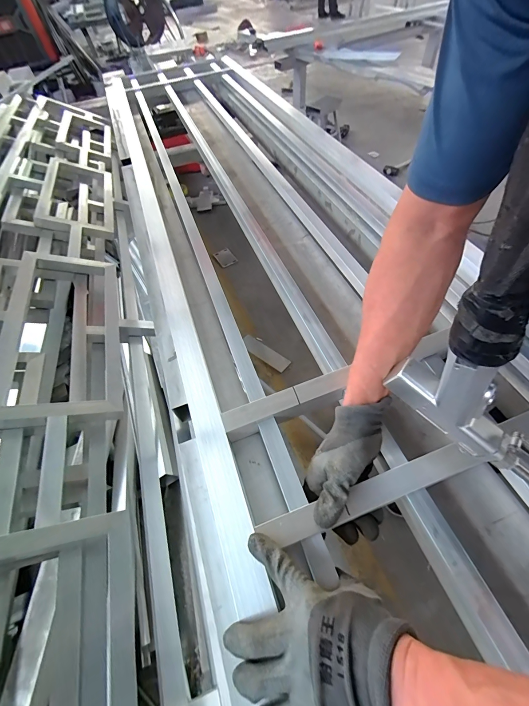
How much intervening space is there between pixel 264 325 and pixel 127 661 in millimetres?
1271

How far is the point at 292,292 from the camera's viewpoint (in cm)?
56.0

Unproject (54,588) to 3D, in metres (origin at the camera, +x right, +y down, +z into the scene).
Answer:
(-0.543, 0.610, 0.790)

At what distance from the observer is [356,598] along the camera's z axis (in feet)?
0.901

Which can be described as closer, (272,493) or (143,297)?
(272,493)

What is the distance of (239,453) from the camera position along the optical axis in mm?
435

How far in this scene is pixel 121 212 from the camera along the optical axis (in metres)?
1.020

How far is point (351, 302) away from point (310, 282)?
0.304 ft

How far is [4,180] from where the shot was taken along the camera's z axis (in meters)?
0.888

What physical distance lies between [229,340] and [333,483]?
0.290 meters

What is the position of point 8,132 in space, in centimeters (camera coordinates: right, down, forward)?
(-101.8, -87.9, 121.5)

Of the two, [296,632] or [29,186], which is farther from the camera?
[29,186]

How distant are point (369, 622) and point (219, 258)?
1.748m

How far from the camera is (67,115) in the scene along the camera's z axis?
53.11 inches

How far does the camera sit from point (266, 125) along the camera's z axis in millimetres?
1056

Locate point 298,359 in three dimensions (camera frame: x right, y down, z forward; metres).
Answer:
(0.149, 0.031, 1.356)

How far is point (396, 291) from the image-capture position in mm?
341

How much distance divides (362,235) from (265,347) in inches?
29.95

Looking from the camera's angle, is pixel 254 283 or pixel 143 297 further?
pixel 254 283

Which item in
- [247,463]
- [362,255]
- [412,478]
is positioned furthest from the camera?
[362,255]

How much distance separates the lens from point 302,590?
28.2 centimetres

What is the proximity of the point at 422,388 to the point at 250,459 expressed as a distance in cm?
24.4

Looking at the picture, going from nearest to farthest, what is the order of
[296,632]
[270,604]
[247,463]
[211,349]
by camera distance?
[296,632] < [270,604] < [247,463] < [211,349]
